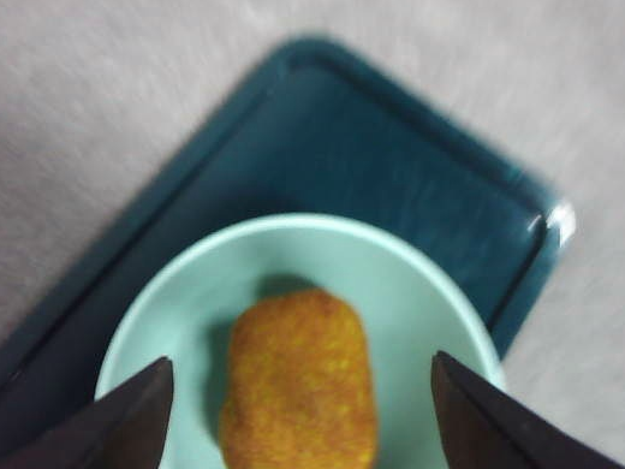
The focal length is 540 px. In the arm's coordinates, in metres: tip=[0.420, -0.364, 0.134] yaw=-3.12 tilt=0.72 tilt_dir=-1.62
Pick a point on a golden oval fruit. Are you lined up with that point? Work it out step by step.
Golden oval fruit: at (298, 397)
Spot straight below the gripper: (297, 392)
Error right in the image ≈ 0.000 m
Error up in the image ≈ -0.002 m
Image right, in the arm's axes = (cos(yaw), sin(yaw)) = (cos(-3.12), sin(-3.12)) = (-1.000, -0.022)
Image up, in the arm's axes = (-sin(yaw), cos(yaw)) = (0.022, -1.000)
Move = error right * image right + error up * image up = 0.000 * (-1.000, -0.022) + (-0.002) * (0.022, -1.000) = (0.000, 0.002) m
New position = tip + move = (0.420, -0.364) + (0.000, 0.002) = (0.420, -0.362) m
Length of the move = sqrt(0.000^2 + 0.002^2) = 0.002 m
Lined up (within 0.02 m)? 0.002 < 0.02, so yes
